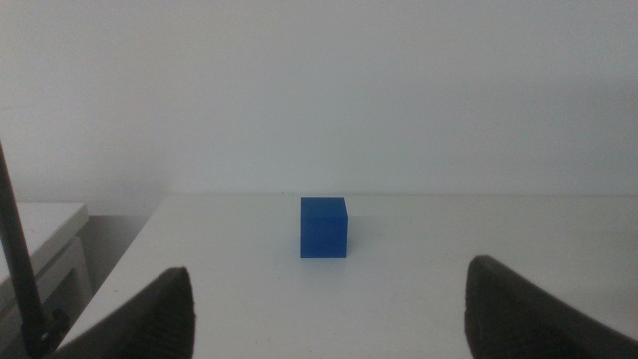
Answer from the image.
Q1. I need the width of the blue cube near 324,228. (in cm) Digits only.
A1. 5

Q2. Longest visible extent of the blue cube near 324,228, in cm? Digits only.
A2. 7

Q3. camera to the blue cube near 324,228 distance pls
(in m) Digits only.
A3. 0.48

